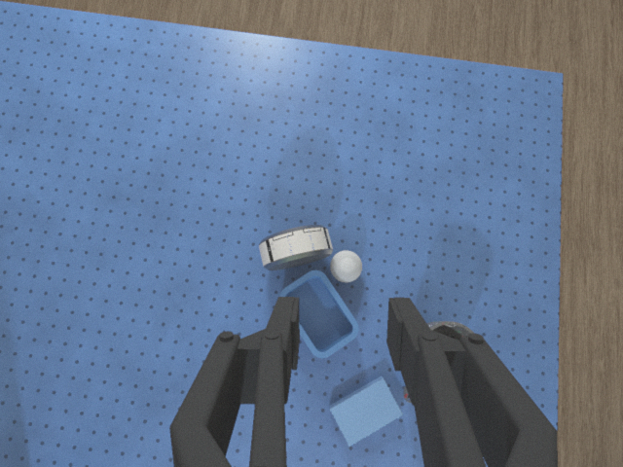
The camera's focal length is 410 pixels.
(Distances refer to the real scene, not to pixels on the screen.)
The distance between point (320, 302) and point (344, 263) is 62 mm.
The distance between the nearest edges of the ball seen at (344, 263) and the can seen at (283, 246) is 7 mm.
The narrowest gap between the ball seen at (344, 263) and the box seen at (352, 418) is 121 mm.
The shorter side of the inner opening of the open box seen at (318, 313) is 50 mm.
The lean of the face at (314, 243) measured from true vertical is 60°.
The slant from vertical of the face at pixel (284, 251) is 71°.
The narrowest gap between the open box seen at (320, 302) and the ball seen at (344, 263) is 9 mm.
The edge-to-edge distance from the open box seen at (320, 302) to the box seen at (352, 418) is 56 mm.
